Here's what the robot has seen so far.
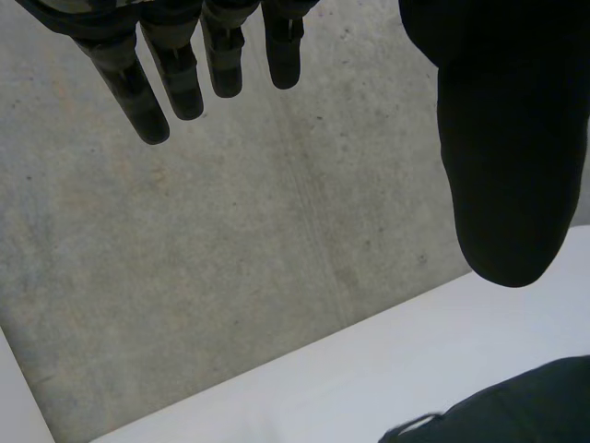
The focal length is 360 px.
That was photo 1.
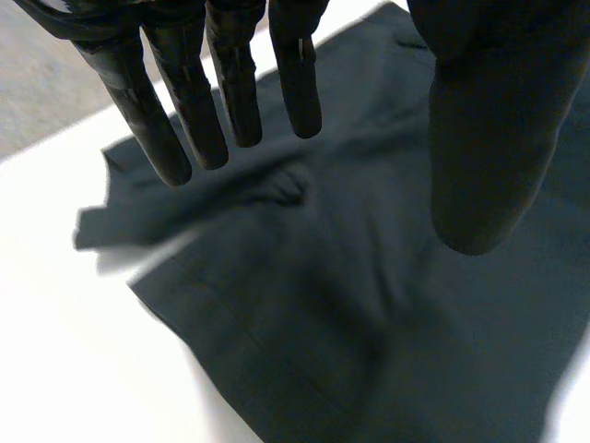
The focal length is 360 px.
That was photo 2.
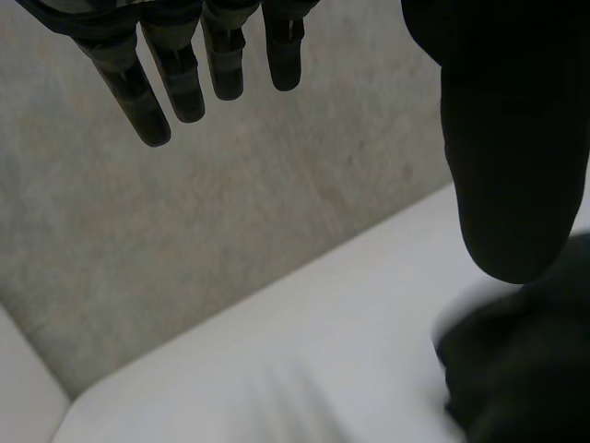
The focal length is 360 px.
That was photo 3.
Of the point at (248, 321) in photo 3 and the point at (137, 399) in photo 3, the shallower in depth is the point at (137, 399) in photo 3.
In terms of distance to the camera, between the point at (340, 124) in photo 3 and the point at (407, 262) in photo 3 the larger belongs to the point at (340, 124) in photo 3.
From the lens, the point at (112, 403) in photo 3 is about 0.55 meters away.
